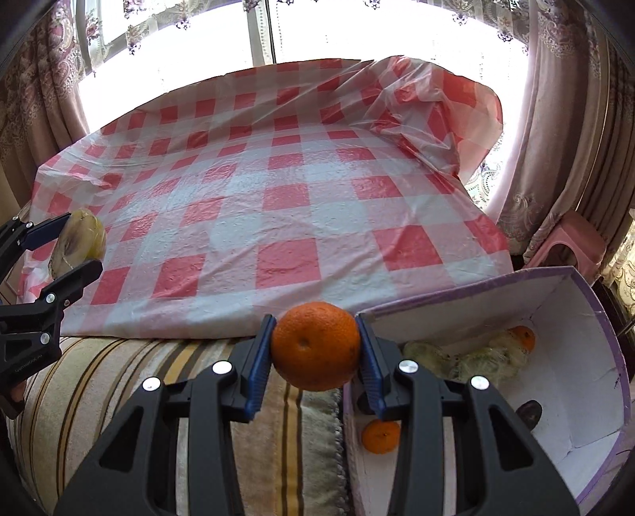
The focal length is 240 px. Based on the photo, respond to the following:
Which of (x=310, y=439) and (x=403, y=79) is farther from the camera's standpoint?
(x=403, y=79)

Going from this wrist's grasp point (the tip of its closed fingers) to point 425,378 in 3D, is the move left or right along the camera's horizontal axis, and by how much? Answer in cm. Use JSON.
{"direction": "right", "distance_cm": 3.5}

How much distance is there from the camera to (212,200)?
309mm

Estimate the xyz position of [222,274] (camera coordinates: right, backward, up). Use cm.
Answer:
(-8.7, -21.6, -1.2)

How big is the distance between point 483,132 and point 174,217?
0.48 meters

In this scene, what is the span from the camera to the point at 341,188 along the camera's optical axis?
0.30 m

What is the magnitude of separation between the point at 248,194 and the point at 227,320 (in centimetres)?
18.8

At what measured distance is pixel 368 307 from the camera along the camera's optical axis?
0.599 ft

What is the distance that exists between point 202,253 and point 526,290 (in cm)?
36.3

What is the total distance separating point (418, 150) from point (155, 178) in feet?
1.66

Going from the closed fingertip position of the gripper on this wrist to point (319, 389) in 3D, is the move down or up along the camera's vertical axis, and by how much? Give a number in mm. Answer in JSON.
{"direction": "down", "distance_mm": 19}

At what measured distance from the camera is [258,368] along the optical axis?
3.23 inches

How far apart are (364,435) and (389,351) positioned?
159 mm

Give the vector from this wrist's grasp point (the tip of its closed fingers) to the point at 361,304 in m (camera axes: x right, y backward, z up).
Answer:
(0.033, -0.055, 0.003)

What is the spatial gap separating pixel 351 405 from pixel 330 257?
0.13m

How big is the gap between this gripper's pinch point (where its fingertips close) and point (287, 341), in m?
0.04

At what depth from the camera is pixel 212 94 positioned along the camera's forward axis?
505 mm

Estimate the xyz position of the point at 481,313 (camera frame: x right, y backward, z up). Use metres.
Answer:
(0.179, -0.219, -0.056)

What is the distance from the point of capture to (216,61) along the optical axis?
53.3cm

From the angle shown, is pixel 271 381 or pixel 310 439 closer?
pixel 310 439

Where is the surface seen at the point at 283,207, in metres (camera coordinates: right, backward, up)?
(-0.039, -0.281, 0.064)

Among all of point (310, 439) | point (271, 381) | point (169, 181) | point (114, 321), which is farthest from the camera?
point (169, 181)

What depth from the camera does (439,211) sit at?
257 mm

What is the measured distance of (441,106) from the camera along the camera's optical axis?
0.886 ft

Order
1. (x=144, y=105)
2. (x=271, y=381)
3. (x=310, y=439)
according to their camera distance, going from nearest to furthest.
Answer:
(x=310, y=439) < (x=271, y=381) < (x=144, y=105)

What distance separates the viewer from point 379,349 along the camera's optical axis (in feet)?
0.29

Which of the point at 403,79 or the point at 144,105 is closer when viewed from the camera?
the point at 403,79
